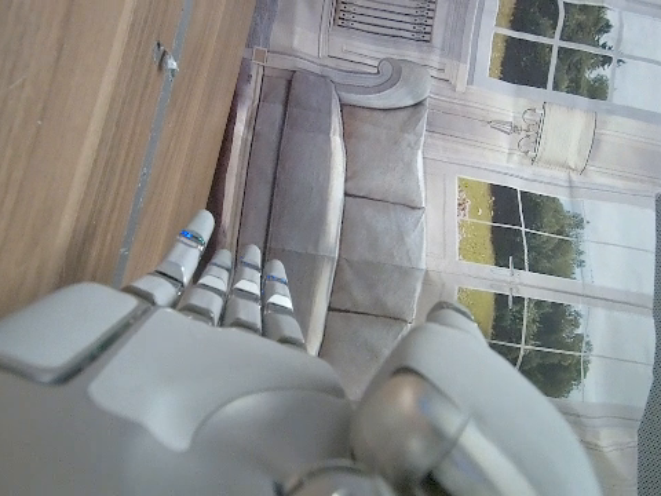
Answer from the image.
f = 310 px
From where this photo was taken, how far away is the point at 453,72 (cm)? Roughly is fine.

about 62 centimeters

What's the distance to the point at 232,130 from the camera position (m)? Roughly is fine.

about 0.53 meters

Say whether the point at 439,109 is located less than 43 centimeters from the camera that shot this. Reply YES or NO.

NO

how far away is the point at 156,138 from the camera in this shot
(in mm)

about 265 millimeters

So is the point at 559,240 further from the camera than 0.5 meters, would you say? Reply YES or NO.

YES

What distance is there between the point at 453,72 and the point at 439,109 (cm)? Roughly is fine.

about 7 centimeters

